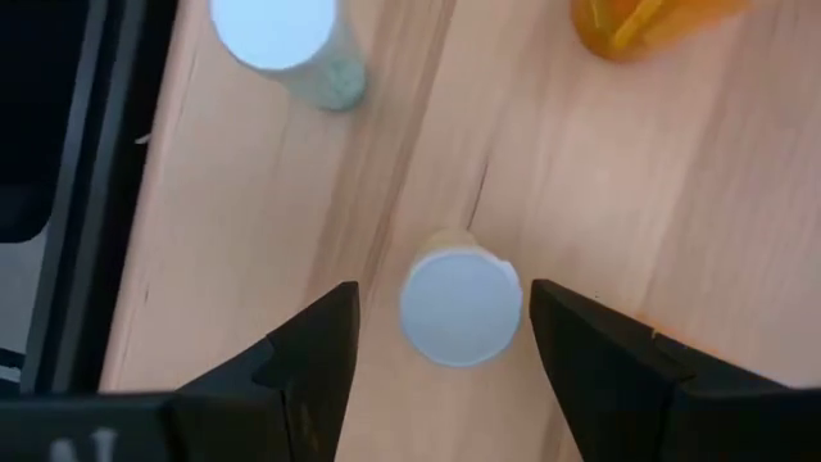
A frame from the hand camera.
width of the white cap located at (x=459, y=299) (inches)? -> 1 in
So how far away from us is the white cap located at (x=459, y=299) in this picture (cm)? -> 9 cm
